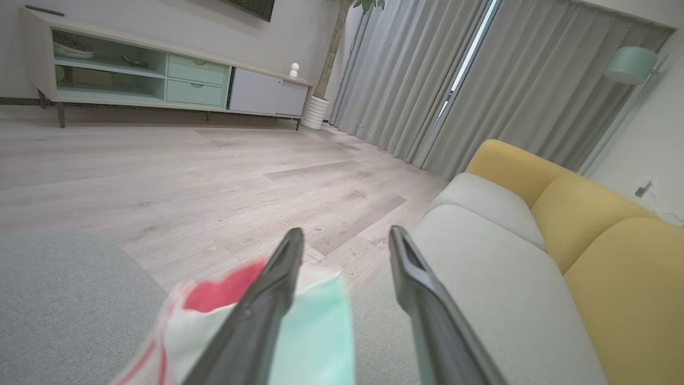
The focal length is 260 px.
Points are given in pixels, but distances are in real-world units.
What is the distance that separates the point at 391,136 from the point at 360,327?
323.9 cm

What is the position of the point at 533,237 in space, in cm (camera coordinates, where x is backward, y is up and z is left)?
(-125.2, -11.0, -91.9)

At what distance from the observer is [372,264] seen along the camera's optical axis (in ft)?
3.97

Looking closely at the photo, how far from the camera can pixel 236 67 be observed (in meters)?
1.90

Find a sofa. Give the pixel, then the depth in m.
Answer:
(615, 252), 0.870 m

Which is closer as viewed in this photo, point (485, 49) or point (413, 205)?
point (413, 205)

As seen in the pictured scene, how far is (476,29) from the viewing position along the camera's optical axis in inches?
107.16

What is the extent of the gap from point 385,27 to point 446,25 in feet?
2.36

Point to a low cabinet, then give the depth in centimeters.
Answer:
(160,80), 160.9 centimeters

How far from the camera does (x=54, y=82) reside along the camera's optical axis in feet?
3.89

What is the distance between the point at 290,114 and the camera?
2.63m

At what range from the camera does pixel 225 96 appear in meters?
1.97

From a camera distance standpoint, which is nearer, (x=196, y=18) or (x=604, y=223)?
(x=604, y=223)

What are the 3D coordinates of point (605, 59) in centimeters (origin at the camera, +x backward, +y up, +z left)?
(-228.6, 143.4, -242.8)

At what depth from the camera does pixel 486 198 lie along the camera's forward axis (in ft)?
5.12

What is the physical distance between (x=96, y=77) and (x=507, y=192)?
2.81 meters

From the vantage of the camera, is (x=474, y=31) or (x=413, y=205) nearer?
(x=413, y=205)

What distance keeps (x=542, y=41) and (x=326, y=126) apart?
2489 mm

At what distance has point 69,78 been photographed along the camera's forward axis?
1.40m
